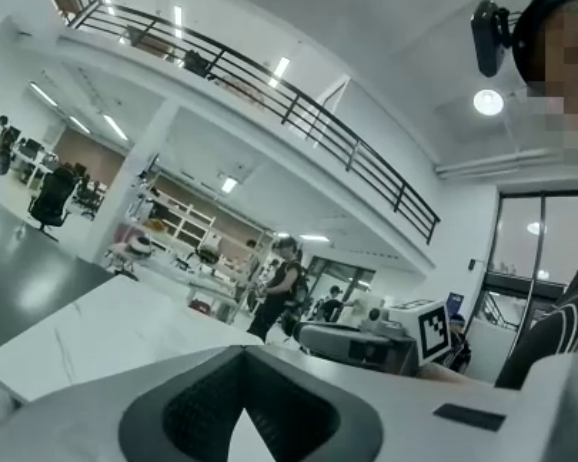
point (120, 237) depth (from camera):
254.0 cm
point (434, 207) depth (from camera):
474.5 cm
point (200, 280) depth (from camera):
287.4 cm
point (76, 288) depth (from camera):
133.4 cm
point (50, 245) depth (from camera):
158.6 cm
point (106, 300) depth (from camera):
46.5 cm
